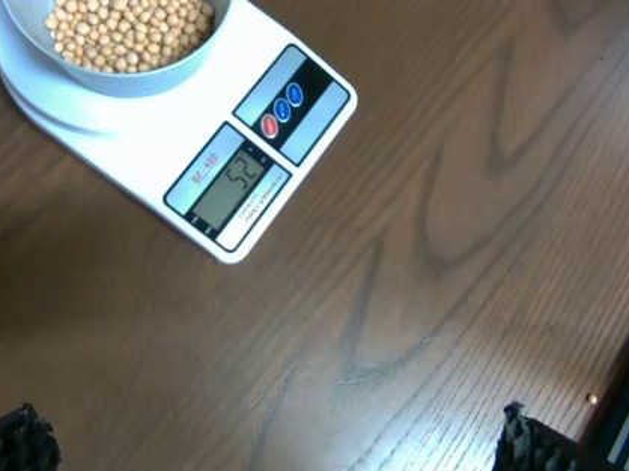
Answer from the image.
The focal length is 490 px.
**left shift needed to align gripper with the scale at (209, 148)?**
Yes

**Where's the bowl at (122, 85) relative to you, gripper frame, all three ways?**
It needs 8 centimetres to the left, 5 centimetres up and 20 centimetres forward.

**What is the forward (approach-axis) distance from the jaw tips to the scale?**
It's 24 centimetres.

